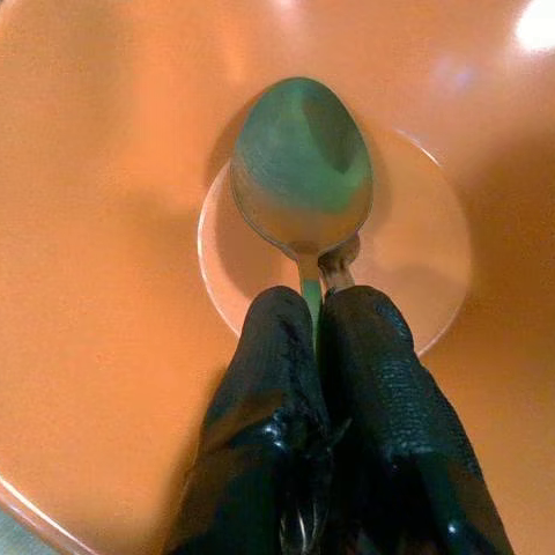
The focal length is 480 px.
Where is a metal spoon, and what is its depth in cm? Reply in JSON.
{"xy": [303, 167], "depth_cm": 13.9}
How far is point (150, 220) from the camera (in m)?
0.138
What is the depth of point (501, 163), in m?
0.151
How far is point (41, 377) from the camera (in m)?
0.102
